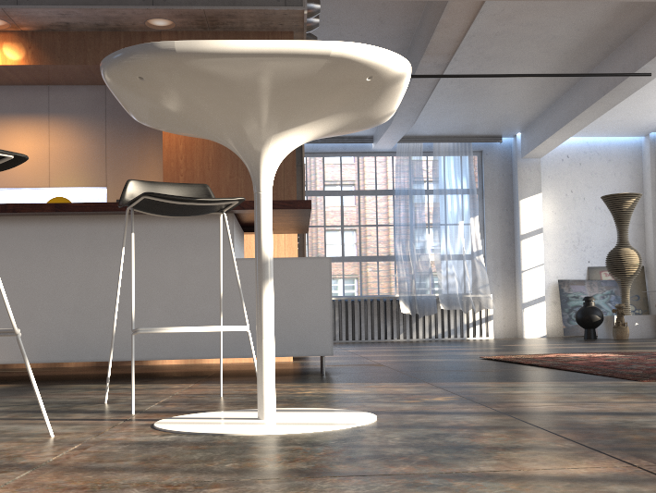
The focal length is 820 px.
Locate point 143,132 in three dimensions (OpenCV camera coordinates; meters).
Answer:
(-1.62, -0.99, 7.29)

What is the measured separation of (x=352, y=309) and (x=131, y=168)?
29.1 ft

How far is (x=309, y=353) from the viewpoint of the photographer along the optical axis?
4515 mm

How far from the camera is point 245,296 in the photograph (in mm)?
4535

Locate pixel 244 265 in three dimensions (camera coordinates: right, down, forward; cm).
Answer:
(-46, 11, 455)

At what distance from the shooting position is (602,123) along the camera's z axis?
50.1 feet

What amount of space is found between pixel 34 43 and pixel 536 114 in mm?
9854

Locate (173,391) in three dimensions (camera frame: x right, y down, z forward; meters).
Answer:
(-0.67, 0.63, 3.54)

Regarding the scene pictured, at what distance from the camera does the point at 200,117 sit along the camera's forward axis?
2238 mm

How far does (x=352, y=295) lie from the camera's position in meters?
16.0

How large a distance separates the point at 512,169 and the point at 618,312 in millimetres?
4992

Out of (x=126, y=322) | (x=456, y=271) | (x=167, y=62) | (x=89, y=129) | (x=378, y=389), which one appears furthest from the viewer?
(x=456, y=271)

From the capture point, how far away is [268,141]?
2287 mm

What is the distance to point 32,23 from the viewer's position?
21.7 ft

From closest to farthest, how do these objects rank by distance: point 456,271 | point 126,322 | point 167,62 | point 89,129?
point 167,62 < point 126,322 < point 89,129 < point 456,271

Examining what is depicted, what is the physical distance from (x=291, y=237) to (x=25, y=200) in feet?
8.33

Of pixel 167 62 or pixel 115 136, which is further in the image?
pixel 115 136

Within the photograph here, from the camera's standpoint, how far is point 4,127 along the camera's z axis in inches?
285

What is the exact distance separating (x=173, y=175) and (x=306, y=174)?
9536 mm

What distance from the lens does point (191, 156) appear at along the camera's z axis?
6724 millimetres

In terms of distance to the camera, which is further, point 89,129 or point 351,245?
point 351,245

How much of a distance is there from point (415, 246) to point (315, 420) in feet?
45.3

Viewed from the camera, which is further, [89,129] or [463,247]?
[463,247]
